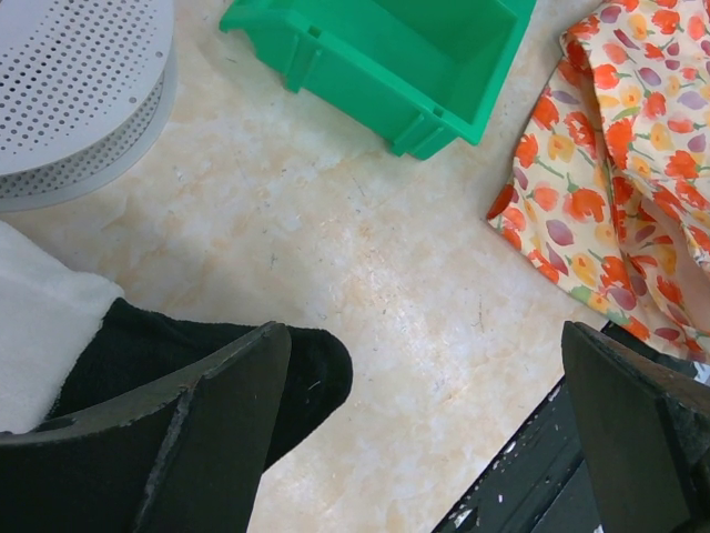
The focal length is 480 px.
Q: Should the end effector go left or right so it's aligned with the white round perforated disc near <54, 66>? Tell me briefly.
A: Hmm, left.
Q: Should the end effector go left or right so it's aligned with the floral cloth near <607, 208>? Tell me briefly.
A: Hmm, right.
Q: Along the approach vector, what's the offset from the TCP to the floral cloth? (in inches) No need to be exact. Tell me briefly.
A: Approx. 10 inches.
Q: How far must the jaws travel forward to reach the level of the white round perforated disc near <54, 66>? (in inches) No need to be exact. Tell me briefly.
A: Approx. 6 inches.
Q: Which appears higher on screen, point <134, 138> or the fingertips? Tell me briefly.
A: In the 2D image, point <134, 138> appears higher than the fingertips.
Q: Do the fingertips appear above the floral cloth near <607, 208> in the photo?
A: No.
